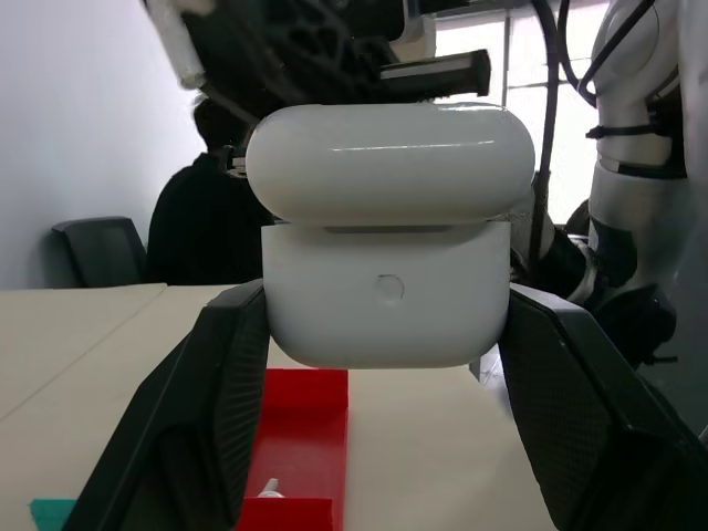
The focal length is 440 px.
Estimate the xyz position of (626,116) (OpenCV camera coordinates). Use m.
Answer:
(0.189, -0.104, 0.297)

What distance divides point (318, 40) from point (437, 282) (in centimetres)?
5.4

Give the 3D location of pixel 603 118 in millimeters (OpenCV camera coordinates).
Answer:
(183, -109, 315)

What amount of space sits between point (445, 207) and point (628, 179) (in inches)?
12.14

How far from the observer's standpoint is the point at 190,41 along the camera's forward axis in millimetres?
77

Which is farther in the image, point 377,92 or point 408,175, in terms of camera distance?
point 377,92

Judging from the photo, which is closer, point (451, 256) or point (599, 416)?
point (599, 416)

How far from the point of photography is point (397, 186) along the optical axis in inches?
2.87

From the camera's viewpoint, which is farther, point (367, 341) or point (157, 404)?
point (367, 341)

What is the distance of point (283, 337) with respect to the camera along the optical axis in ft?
0.29

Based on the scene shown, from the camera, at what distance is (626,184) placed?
318mm

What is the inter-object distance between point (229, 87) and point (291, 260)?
0.114ft

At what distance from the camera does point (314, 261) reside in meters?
0.09

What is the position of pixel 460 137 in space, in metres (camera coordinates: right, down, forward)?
(0.018, -0.021, 0.071)

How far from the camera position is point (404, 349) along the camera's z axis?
0.09 metres

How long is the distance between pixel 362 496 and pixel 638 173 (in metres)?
0.30

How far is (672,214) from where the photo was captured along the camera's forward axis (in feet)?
1.02

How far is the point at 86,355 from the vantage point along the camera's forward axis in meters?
0.55

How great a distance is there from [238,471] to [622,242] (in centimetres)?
35.4

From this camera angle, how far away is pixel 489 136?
0.234 ft

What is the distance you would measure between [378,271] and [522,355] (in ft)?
0.10
